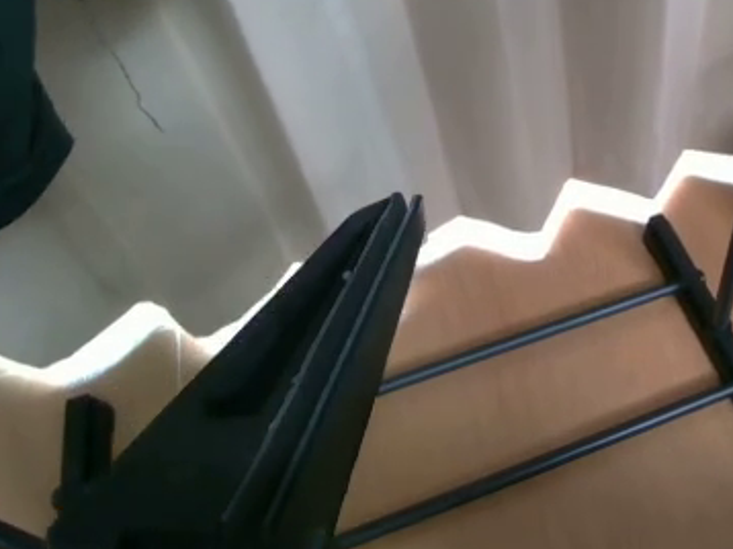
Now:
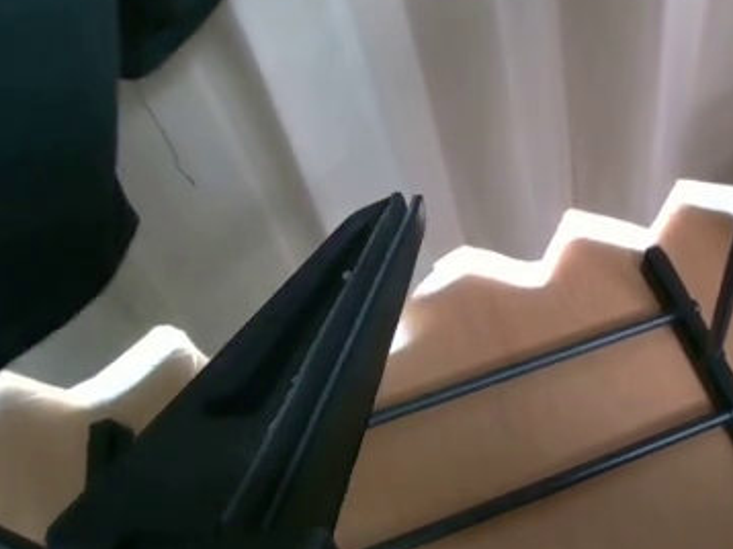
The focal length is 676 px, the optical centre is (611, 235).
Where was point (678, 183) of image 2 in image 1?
[683, 154]
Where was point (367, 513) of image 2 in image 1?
[363, 491]
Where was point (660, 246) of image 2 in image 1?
[664, 216]
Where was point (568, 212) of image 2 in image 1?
[568, 182]
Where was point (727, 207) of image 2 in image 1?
out of view
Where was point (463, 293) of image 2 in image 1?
[459, 265]
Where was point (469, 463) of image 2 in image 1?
[465, 439]
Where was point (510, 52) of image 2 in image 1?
out of view
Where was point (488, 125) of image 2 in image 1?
[481, 82]
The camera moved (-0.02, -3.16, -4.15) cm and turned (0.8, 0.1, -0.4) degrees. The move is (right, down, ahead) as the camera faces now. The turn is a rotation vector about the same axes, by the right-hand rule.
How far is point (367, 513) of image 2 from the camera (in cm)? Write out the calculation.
Match in image 1: (363, 491)
Lens distortion: small
Corrected for the turn = (363, 491) rotated by (-0.8, -0.1, 0.4) degrees = (358, 500)
Parallax in y = 500 - 513 = -13 px
Pixels from centre = 500 - 235 = 265 px
Depth = (focal length * move down - pixels from centre * move ahead) / parallax = (676 * (-3.16) - 265 * (-4.15)) / (-13) = (-2136.16 - (-1099.75)) / (-13) = -1036.41 / (-13) = 79.7 cm
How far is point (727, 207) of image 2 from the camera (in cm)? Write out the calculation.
Match in image 1: out of view, so can't triangulate
Depth by eye ~ 113.3 cm
